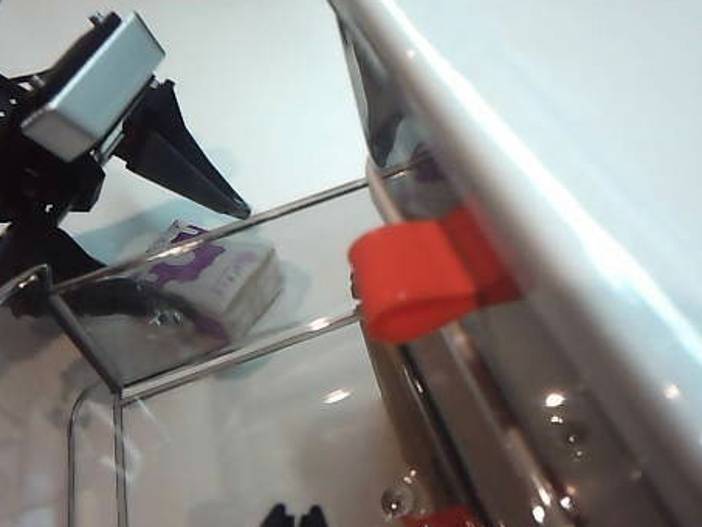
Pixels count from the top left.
Along the optical axis, what's the offset from the spot at pixel (549, 216) to the spot at pixel (19, 228) (inches)? Digits only. Answer: 10.5
Between the spot at pixel (549, 216) and the spot at pixel (264, 371), how far is it (inches)? Digits only. Answer: 12.2
Estimate the distance between the camera and the spot at pixel (310, 137). In inches, please. Digits only. Answer: 19.8
I'd like to know which is nearer the camera: the spot at pixel (473, 250) or the spot at pixel (544, 268). Answer: spot at pixel (544, 268)
the spot at pixel (264, 371) further than 20 in from cam Answer: No.
Could you tell me how far apart the spot at pixel (19, 228) and the spot at pixel (473, 250) really are (inches)? Digits only. Answer: 11.7
The spot at pixel (544, 24): more than 7 in from the lens or not? Answer: No.
how far the spot at pixel (310, 137) from the spot at pixel (544, 268)
In inches, please. Digits only. Answer: 17.4
